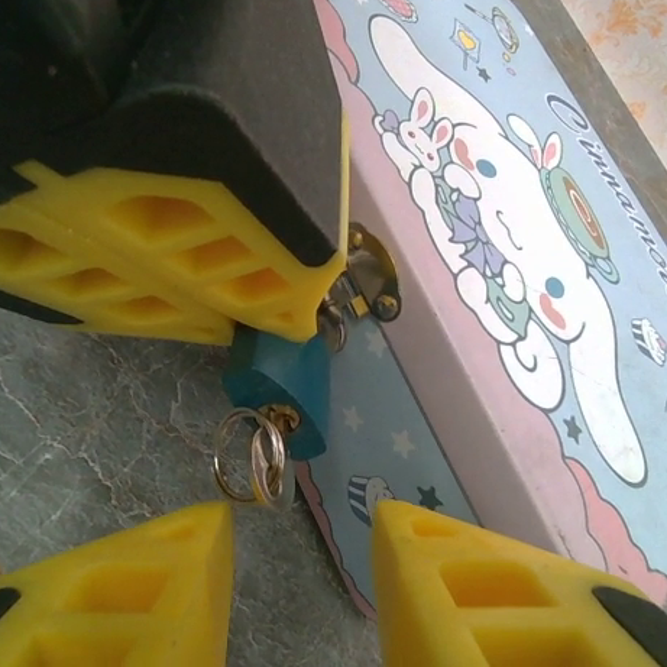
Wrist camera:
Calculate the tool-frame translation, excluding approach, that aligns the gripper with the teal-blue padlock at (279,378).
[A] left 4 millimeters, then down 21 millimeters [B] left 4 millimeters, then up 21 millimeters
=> [B] left 4 millimeters, then up 21 millimeters
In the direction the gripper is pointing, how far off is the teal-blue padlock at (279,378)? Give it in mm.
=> 13 millimeters
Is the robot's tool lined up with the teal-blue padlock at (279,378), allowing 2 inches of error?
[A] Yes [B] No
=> [A] Yes
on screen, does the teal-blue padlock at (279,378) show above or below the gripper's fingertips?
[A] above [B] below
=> [A] above
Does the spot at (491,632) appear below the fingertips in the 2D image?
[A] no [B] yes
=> [B] yes
